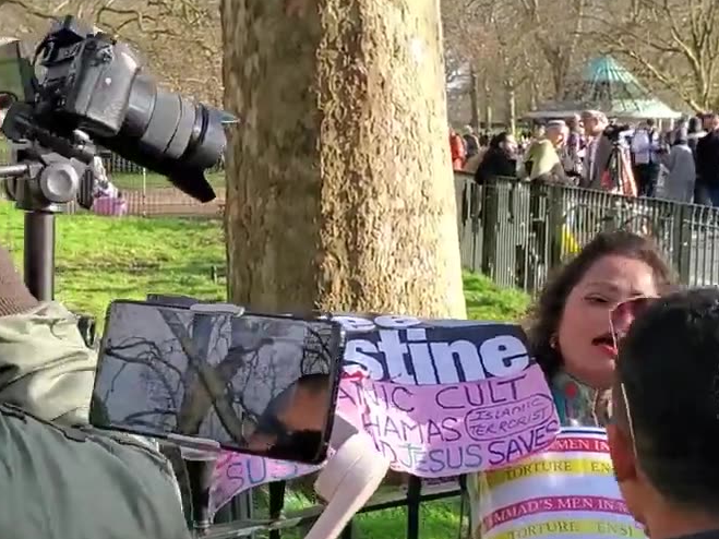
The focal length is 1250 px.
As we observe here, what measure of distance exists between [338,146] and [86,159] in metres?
3.11

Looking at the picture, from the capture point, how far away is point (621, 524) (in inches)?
81.2

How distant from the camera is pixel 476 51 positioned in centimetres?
3939

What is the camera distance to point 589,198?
10987 millimetres

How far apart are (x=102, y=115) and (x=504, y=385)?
0.81 metres

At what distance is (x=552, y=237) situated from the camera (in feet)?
38.1

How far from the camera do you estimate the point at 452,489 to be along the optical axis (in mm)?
2797

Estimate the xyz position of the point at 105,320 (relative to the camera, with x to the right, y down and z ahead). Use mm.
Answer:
(-325, 65, 1584)

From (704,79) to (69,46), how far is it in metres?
33.2

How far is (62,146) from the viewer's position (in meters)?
2.12

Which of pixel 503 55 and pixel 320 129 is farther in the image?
pixel 503 55

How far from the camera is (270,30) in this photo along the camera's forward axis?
5202mm

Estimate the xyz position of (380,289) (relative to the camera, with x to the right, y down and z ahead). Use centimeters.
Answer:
(9, 9, 529)

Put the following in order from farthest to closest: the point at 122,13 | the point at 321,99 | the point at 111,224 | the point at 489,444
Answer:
the point at 122,13, the point at 111,224, the point at 321,99, the point at 489,444

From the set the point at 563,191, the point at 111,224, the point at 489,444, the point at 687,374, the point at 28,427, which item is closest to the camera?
the point at 28,427

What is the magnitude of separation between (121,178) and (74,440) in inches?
1190

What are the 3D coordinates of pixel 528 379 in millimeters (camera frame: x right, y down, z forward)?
(280, 183, 2109)

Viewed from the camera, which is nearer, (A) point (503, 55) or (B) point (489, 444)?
(B) point (489, 444)

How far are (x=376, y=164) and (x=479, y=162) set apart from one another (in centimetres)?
1022

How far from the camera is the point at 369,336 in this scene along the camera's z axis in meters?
2.05

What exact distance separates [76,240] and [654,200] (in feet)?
32.1

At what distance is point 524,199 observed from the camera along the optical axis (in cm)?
1256

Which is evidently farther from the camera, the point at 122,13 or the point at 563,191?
the point at 122,13
